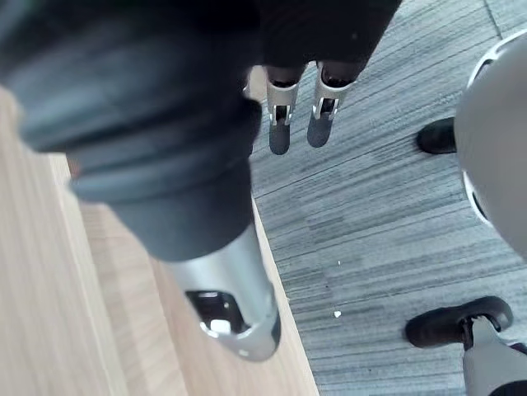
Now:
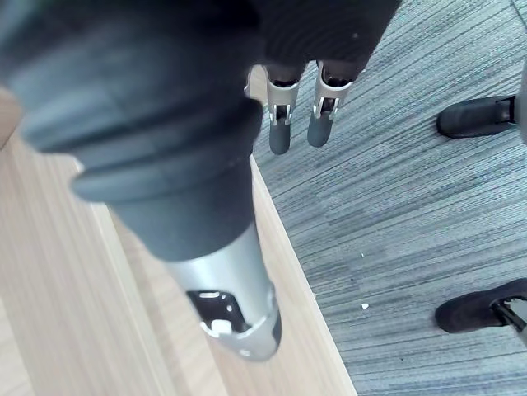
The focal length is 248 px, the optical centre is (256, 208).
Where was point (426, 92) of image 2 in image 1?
[412, 109]
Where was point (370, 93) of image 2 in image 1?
[359, 104]
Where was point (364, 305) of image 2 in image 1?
[336, 313]
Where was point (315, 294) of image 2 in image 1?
[289, 299]
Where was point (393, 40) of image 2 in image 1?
[385, 56]
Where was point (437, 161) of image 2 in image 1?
[417, 176]
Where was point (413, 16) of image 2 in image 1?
[406, 36]
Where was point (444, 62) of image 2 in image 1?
[431, 82]
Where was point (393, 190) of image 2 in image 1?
[373, 201]
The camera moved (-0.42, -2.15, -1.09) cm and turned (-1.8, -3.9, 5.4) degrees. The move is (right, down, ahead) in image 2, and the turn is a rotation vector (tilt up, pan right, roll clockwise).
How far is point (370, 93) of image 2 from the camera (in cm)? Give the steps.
In image 1: (359, 104)
Lens distortion: small
Corrected for the turn = (359, 104) rotated by (1.8, 3.9, -5.4) degrees = (370, 81)
Disparity in y = 81 - 93 = -12 px
Pixels from centre = 81 - 208 = -127 px
Depth = (focal length * move down - pixels from centre * move ahead) / disparity = (248 * (-2.15) - (-127) * (-1.09)) / (-12) = (-533.2 - 138.43) / (-12) = -671.63 / (-12) = 56.0 cm
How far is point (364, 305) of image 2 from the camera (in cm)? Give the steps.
In image 1: (336, 313)
Lens distortion: small
Corrected for the turn = (336, 313) rotated by (1.8, 3.9, -5.4) degrees = (363, 298)
Disparity in y = 298 - 305 = -7 px, too small to triangulate
Estimated depth: about 60.9 cm
